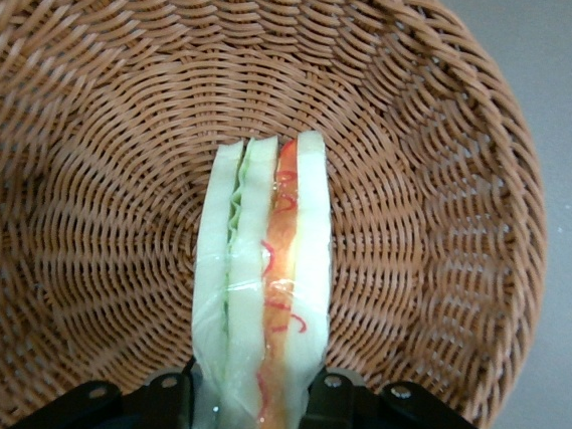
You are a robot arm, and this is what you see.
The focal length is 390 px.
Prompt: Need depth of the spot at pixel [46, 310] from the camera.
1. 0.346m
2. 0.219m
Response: 2

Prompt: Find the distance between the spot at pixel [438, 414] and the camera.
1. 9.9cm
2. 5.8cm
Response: 1

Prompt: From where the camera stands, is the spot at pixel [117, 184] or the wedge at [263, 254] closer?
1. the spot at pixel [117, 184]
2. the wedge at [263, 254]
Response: 2

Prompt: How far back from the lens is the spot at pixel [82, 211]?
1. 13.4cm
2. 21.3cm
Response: 2

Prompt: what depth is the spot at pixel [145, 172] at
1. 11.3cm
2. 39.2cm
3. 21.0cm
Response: 3

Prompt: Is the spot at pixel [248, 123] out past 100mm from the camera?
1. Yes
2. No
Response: 1

